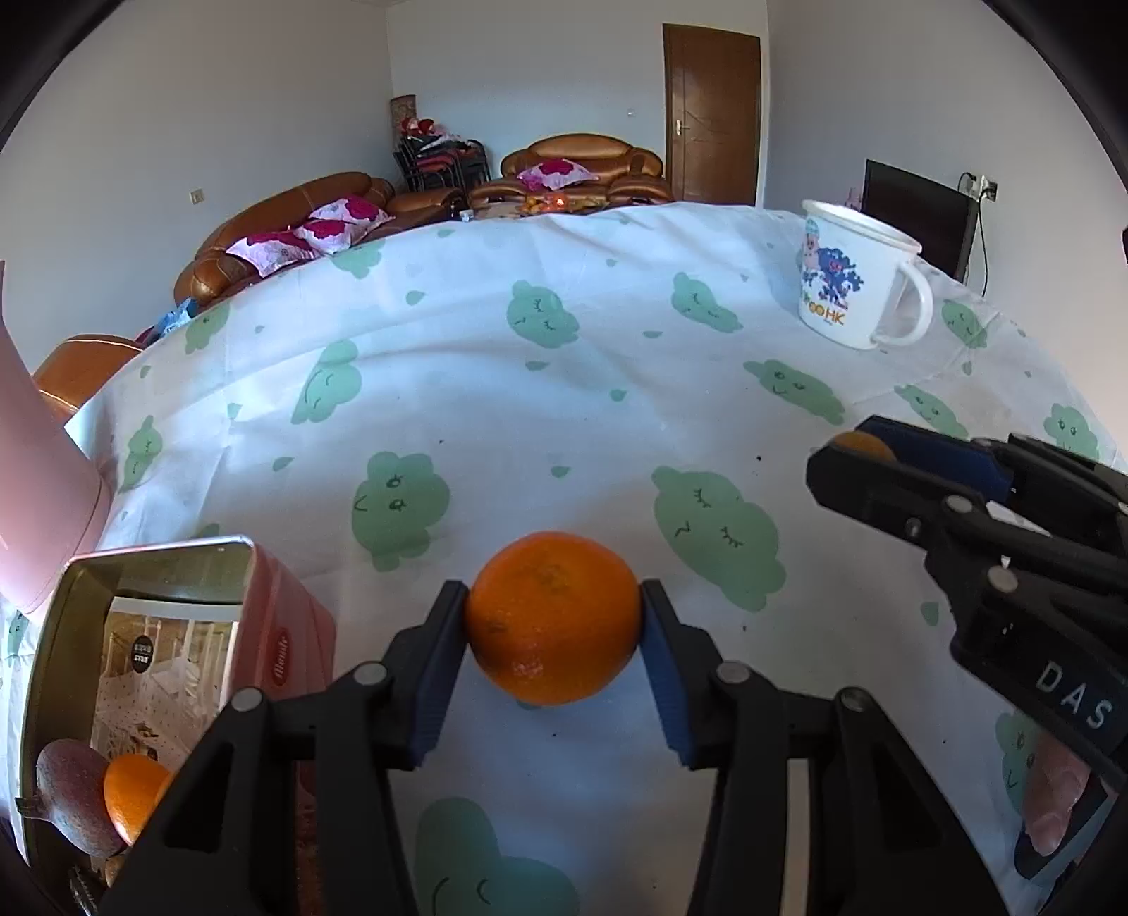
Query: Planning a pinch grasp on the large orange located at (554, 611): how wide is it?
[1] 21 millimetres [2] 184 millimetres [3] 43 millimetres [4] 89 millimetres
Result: [3] 43 millimetres
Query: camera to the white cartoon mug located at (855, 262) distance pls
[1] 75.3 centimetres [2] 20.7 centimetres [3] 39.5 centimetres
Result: [2] 20.7 centimetres
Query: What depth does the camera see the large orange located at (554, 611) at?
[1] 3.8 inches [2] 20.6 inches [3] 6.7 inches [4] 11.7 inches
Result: [1] 3.8 inches
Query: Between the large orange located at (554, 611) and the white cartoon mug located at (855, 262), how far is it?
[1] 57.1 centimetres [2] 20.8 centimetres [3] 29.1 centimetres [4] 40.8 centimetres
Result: [3] 29.1 centimetres
